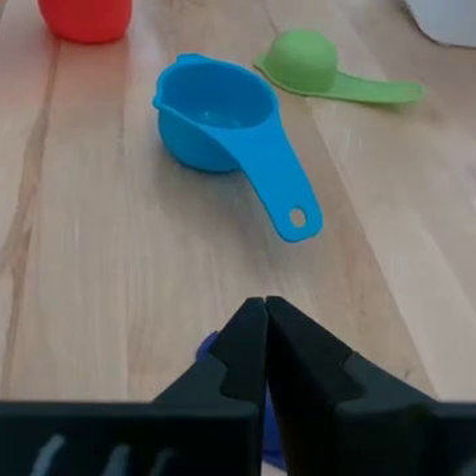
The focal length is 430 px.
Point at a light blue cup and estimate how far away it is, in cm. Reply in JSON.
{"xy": [222, 134], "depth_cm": 22.2}
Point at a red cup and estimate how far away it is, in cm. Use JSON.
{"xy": [90, 31], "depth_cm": 31.5}
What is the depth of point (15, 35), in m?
0.315
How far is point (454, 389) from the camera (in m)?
0.198
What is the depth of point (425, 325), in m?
0.218
